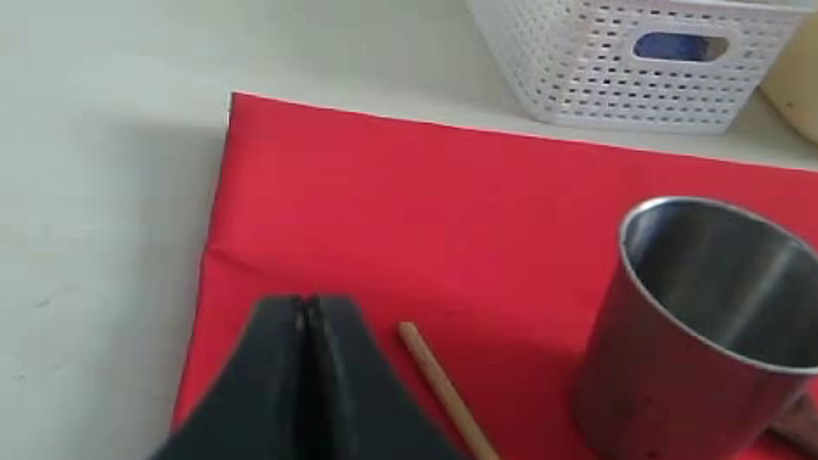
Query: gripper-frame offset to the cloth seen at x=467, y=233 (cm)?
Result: right: 7.3 centimeters, then down: 10.9 centimeters, then forward: 24.7 centimeters
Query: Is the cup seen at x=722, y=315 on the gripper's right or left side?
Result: right
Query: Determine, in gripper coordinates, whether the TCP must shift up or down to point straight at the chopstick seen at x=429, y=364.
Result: down
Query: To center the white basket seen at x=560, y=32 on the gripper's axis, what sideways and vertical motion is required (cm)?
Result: right: 13.5 centimeters, then down: 4.1 centimeters
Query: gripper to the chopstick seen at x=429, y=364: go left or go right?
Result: right
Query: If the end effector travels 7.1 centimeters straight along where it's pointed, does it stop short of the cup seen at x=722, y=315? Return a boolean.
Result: true
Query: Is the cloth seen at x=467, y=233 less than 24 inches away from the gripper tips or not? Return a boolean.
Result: true
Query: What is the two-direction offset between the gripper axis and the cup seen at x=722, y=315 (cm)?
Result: right: 15.3 centimeters, then down: 10.5 centimeters
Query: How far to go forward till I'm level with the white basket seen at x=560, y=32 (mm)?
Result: 348 millimeters
